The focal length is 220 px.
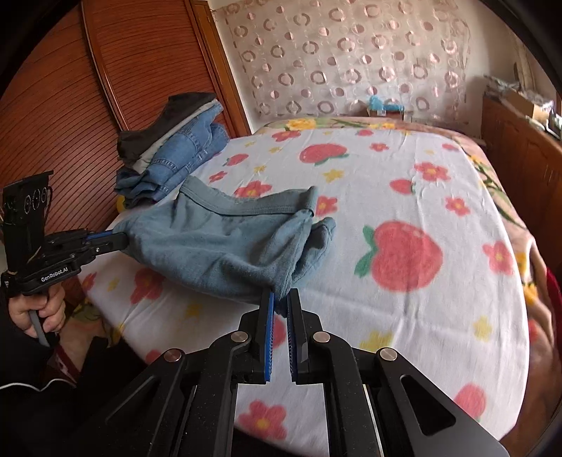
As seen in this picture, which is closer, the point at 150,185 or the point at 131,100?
the point at 150,185

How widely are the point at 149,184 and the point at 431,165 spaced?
0.429 m

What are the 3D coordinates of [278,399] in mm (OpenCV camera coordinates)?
(0, 98, 113)

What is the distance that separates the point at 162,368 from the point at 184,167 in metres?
0.366

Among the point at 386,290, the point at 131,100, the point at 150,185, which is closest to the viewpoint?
the point at 386,290

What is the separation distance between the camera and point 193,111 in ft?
1.157

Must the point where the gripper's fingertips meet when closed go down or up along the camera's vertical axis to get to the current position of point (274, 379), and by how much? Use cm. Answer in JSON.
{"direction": "down", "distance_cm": 5.2}

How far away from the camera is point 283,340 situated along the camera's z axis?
143 millimetres

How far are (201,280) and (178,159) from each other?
0.931ft

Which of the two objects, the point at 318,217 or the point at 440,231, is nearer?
the point at 440,231

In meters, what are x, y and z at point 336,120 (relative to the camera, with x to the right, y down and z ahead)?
(0.361, -0.743, 1.182)

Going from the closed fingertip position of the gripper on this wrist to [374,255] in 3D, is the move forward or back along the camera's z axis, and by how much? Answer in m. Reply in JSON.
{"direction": "forward", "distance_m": 0.039}

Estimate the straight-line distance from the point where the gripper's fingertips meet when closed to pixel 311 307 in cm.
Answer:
3.5

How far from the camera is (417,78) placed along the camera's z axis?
1.116 meters

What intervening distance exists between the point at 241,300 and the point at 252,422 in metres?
0.083

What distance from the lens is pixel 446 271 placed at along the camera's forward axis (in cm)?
13.7

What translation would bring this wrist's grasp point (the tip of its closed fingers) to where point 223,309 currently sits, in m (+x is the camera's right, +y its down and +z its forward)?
(-0.046, 0.019, 0.044)

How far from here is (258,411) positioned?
109mm

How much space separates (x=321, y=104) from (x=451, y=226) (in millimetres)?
1962

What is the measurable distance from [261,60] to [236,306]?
218.6 cm

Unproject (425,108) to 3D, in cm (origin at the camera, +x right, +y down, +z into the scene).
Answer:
(120.1, -108.0, 125.7)

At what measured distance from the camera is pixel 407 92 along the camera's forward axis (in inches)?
49.28

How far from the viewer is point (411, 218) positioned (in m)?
0.183

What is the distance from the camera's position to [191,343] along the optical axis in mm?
156

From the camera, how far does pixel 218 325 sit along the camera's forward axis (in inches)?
6.45

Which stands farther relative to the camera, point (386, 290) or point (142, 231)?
point (142, 231)

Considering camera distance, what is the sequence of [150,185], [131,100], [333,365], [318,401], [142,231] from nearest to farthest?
[333,365], [318,401], [142,231], [150,185], [131,100]
